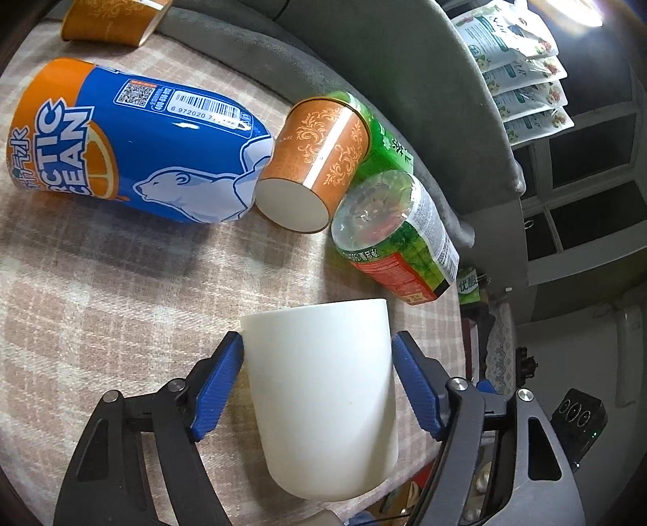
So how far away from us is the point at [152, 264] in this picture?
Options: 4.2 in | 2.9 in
4.2 in
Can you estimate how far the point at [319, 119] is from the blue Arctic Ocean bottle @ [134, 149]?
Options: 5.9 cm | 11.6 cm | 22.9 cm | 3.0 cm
11.6 cm
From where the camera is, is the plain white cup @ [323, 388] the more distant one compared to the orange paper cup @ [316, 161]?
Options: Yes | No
No
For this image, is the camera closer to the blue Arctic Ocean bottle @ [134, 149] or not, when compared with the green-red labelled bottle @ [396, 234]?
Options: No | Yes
Yes
